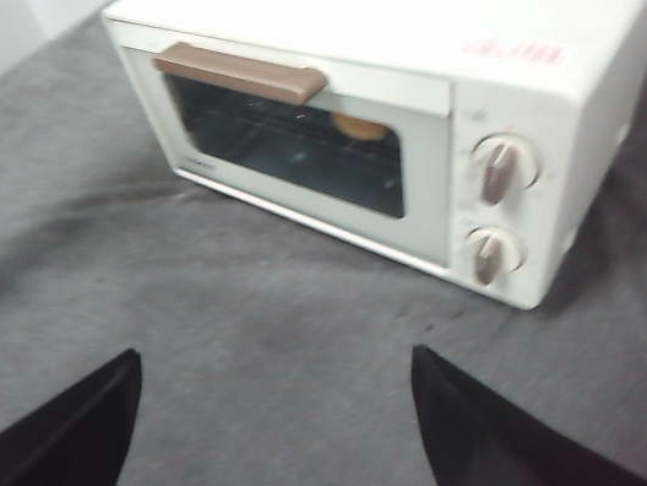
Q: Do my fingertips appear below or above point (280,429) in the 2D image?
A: above
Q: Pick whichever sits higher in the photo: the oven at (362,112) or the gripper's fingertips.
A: the oven at (362,112)
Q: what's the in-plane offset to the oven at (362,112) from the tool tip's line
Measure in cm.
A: right: 5.6 cm; up: 1.7 cm
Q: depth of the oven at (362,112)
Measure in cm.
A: ~34.9 cm
